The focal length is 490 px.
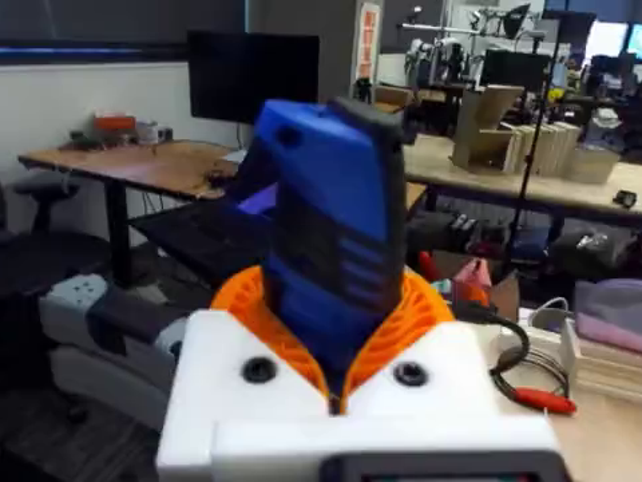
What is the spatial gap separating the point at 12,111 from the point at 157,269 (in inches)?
37.18

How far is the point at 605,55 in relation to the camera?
4.956 metres

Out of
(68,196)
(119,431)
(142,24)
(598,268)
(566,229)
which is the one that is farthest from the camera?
(566,229)

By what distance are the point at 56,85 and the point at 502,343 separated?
1.863 m

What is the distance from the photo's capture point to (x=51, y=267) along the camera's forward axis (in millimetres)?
1551

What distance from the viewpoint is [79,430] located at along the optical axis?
5.164ft

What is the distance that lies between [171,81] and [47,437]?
61.99 inches

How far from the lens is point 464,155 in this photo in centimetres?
214.2

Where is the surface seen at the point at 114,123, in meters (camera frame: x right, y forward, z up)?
(-0.817, 1.935, 0.464)

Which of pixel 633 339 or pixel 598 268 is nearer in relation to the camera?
pixel 633 339

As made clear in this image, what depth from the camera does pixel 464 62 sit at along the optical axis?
161.68 inches

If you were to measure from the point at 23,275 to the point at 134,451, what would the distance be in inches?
25.12

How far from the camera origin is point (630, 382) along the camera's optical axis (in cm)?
68.1

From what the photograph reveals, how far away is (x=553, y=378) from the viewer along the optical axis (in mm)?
713

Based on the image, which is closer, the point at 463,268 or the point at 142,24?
the point at 463,268

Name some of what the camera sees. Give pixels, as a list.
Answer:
- screwdriver (332,241)

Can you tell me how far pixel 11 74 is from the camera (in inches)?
67.97

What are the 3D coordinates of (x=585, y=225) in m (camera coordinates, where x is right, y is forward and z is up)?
(1.603, 2.953, 0.094)
